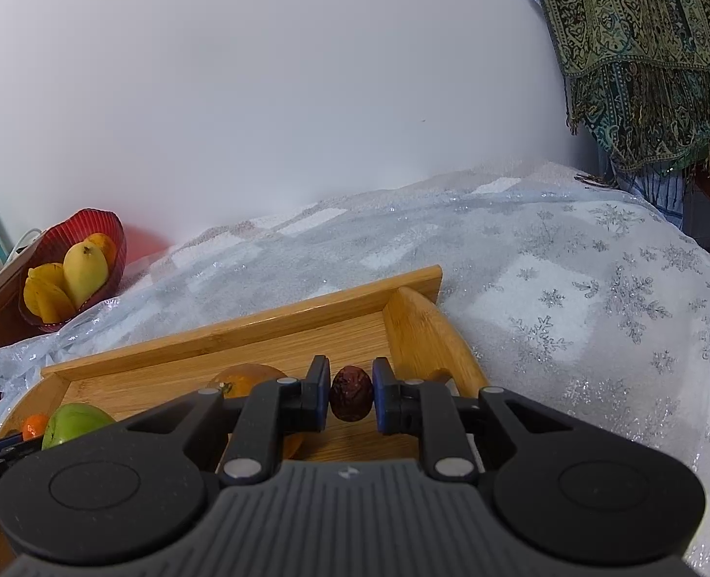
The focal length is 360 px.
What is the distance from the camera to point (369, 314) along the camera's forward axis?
236 mm

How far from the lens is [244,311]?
11.92 inches

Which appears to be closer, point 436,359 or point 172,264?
point 436,359

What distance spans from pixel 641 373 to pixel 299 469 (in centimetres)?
19.1

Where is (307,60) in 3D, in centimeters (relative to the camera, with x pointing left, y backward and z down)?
(6.6, -42.8, -31.5)

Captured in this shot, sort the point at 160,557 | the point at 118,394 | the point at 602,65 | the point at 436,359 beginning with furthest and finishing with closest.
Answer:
the point at 602,65
the point at 118,394
the point at 436,359
the point at 160,557

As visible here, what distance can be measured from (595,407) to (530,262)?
0.136 m

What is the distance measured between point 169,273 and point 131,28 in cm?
39.1

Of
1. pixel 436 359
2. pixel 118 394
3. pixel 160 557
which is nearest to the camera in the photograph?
pixel 160 557

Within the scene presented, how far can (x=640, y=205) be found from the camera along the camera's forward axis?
0.292 m

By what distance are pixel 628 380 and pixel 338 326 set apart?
0.181 metres

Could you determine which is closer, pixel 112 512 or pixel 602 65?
pixel 112 512

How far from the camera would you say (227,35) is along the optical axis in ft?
1.299

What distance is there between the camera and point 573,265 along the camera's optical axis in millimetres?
238

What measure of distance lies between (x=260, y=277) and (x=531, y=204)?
0.925ft

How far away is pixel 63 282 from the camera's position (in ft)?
1.228

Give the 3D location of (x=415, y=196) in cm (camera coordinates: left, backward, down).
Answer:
(-7.3, -42.2, -10.9)

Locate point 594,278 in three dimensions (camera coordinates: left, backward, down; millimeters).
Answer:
(-171, -218, -6)

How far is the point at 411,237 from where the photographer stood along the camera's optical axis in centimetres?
33.2

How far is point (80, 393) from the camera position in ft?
0.805

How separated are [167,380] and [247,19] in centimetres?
46.4

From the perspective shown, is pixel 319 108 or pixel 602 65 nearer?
pixel 602 65

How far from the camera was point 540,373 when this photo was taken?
17.4 centimetres
